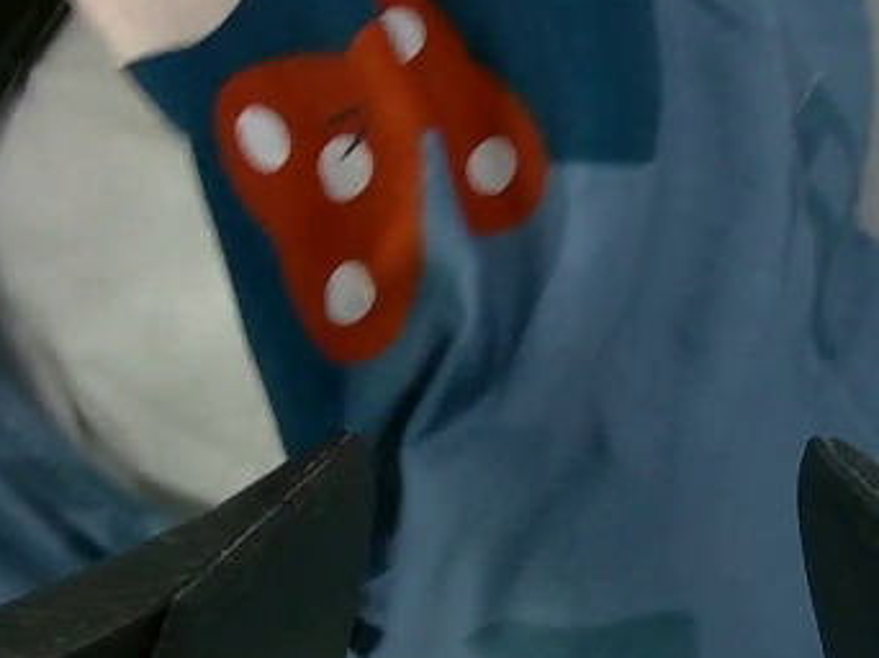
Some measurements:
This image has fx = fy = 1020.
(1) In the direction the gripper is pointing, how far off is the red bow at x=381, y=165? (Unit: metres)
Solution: 0.041 m.
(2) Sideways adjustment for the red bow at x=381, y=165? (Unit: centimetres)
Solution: Left: 3.0 cm.
